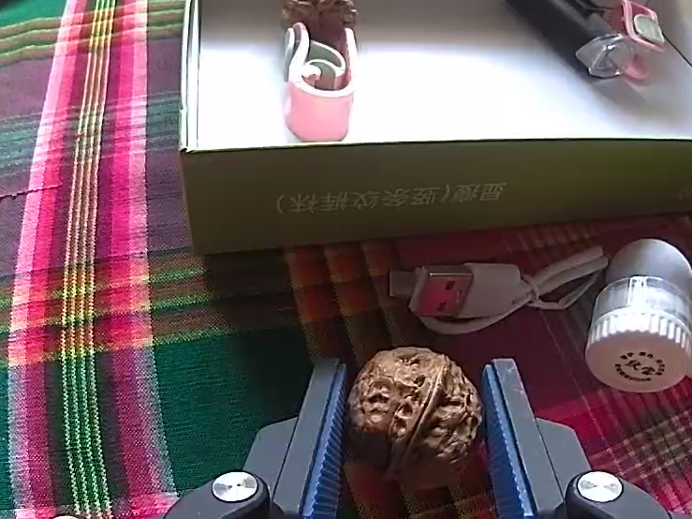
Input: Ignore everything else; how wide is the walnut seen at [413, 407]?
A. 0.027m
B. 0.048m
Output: A.
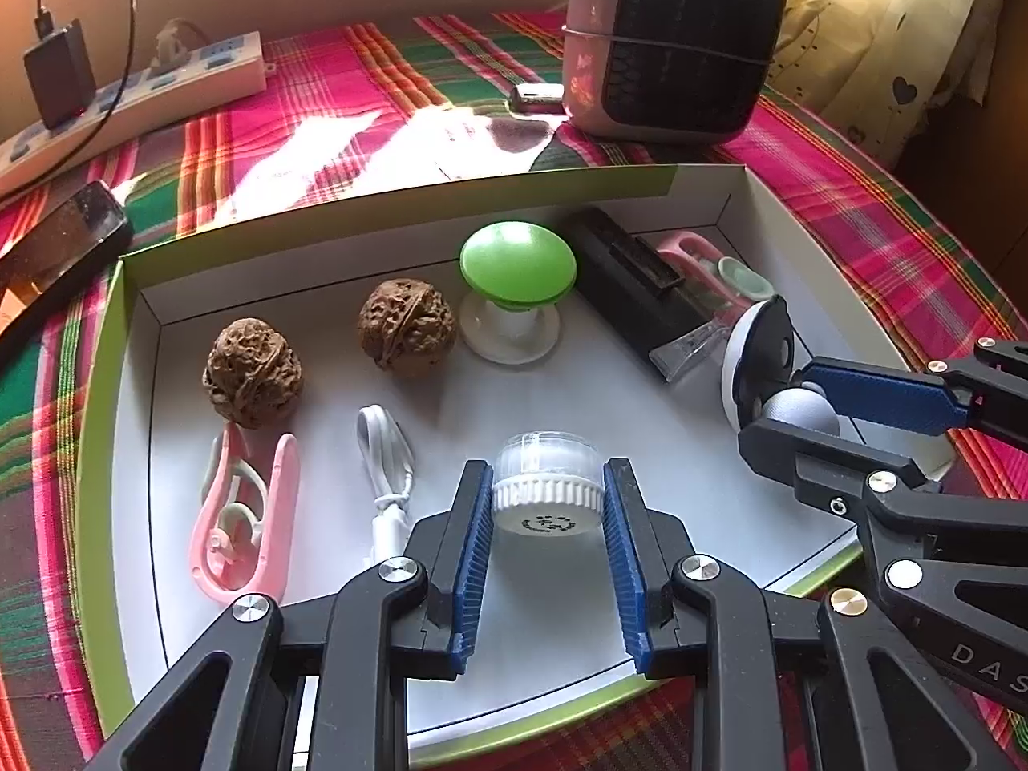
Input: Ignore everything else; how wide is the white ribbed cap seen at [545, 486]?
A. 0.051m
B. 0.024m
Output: B.
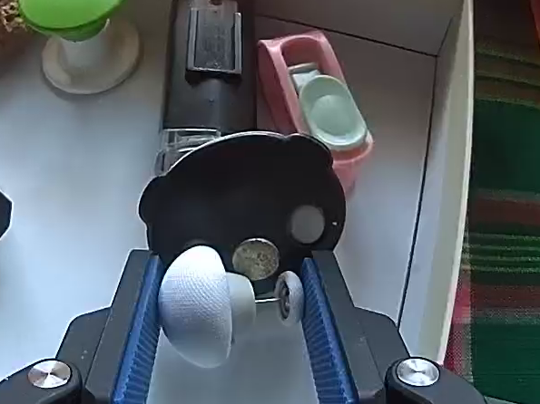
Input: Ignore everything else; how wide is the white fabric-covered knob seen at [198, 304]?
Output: 0.018m.
